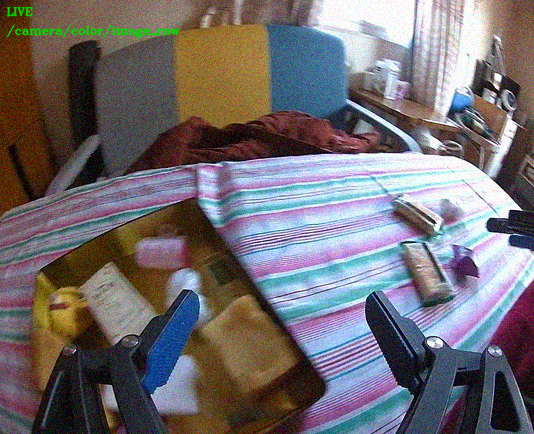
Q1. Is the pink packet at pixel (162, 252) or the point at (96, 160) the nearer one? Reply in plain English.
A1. The pink packet at pixel (162, 252) is closer to the camera.

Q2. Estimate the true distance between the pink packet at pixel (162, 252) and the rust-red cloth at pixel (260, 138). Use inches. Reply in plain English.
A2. Around 16.5 in, point to point.

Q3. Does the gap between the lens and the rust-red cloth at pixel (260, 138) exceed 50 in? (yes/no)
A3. no

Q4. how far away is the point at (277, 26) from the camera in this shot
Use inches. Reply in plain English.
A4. It's about 30.6 in away.

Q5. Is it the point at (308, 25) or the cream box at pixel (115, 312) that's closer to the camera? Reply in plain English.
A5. Going with the cream box at pixel (115, 312).

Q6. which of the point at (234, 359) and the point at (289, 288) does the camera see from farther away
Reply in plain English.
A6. That would be the point at (289, 288).

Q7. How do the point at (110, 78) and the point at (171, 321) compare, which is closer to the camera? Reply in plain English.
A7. The point at (171, 321) is in front.

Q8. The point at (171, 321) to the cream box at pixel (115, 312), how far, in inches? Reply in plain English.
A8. Just about 6.0 in.

